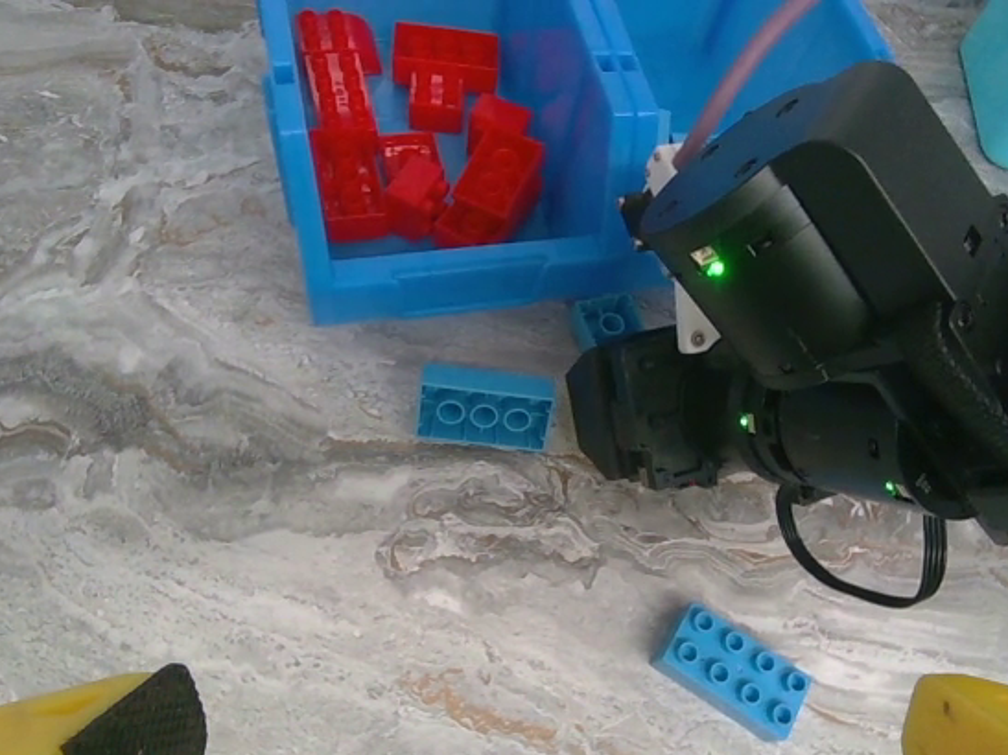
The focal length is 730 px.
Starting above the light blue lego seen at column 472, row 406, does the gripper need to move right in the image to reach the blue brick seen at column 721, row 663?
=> yes
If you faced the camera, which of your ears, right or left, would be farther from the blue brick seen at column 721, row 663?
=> right
